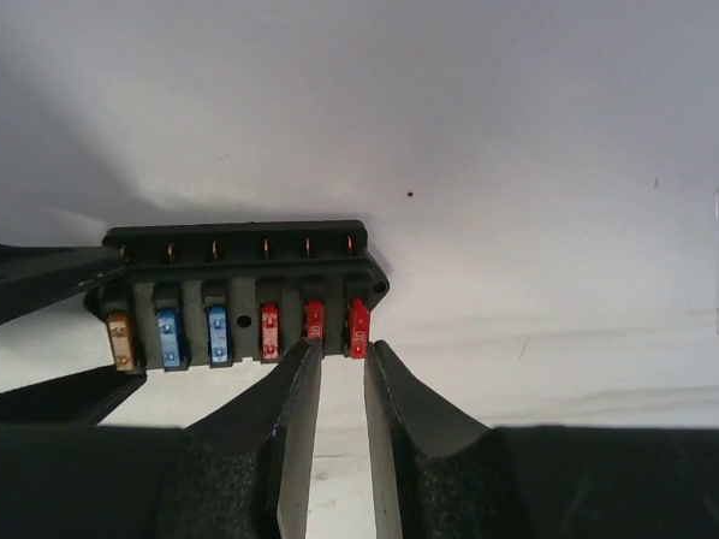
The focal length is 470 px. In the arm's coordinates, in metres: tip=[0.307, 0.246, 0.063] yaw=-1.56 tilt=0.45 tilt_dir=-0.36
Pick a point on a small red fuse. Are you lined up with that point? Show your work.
Small red fuse: pixel (314, 325)
Where the gripper would land: (323, 310)
Error right in the image ~ -0.003 m
Error up in the image ~ -0.005 m
Image right, in the arm's axes = (cos(yaw), sin(yaw)) = (cos(-1.56), sin(-1.56)) = (0.011, -1.000)
Image up, in the arm's axes = (-sin(yaw), cos(yaw)) = (1.000, 0.011)
Move = error right * image right + error up * image up = -0.003 * (0.011, -1.000) + (-0.005) * (1.000, 0.011) = (-0.005, 0.003) m
New position = tip + move = (0.307, 0.246) + (-0.005, 0.003) = (0.302, 0.249) m
Length of the move = sqrt((-0.005)**2 + 0.003**2) = 0.006 m
Lined up (within 0.02 m)? 0.006 < 0.02, so yes
